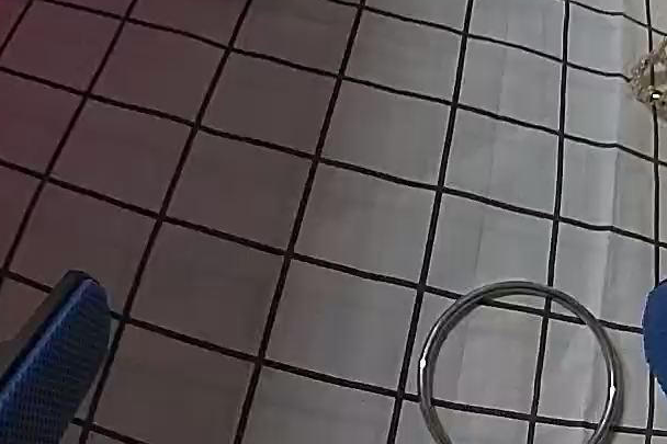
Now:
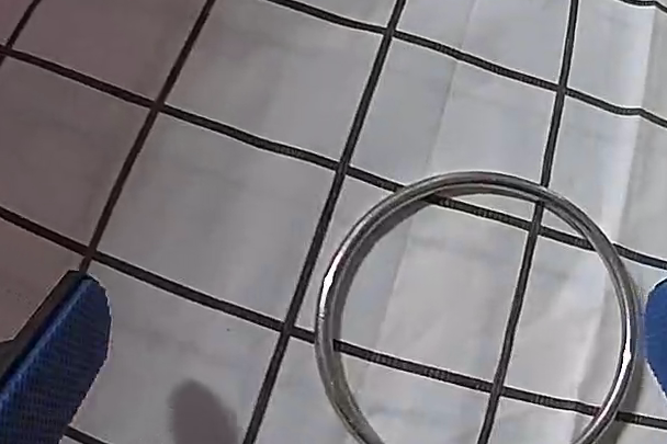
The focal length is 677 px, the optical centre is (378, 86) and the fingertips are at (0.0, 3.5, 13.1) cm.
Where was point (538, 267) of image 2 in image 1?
[550, 339]
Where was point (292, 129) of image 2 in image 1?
[383, 264]
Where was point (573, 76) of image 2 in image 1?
[563, 207]
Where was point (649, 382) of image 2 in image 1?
[628, 406]
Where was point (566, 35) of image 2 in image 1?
[556, 177]
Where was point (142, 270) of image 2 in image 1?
[301, 368]
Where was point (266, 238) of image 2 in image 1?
[376, 338]
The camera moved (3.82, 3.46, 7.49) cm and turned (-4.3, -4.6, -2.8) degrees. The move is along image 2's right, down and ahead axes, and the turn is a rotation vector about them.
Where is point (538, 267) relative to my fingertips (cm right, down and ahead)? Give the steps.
Same point in image 1: (550, 339)
Lens distortion: too large to triangulate
Estimated depth: about 14.8 cm
Right of the camera: about 3.6 cm
Down from the camera: about 4.1 cm
Offset = (right, down, depth) - fingertips = (3.6, 4.1, 14.8) - (0.0, 3.5, 13.1) = (3.6, 0.6, 1.7) cm
If I closed now, would that point be between the fingertips? maybe
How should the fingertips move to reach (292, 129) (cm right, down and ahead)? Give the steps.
Same point in image 1: (383, 264)
Lens distortion: small
Without the rotation = (383, 264) rotated by (4.3, 4.6, 2.8) degrees = (430, 212)
Disparity in x = 430 - 292 = 138 px
Pixels from centre = 430 - 378 = 52 px
Depth = (focal length * move right - pixels from centre * move ahead) / disparity = (677 * 3.82 - 52 * 7.49) / 138 = (2586.14 - 389.48) / 138 = 2196.66 / 138 = 15.9 cm
Right of the camera = (x - centre x) * depth / focal length = (292 - 378) * 15.9 / 677 = -2.0 cm
Down from the camera = (y - centre y) * depth / focal length = (129 - 86) * 15.9 / 677 = 1.0 cm
Offset = (right, down, depth) - fingertips = (-2.0, 1.0, 15.9) - (0.0, 3.5, 13.1) = (-2.0, -2.5, 2.8) cm
If I closed now, would that point be between the fingertips? no
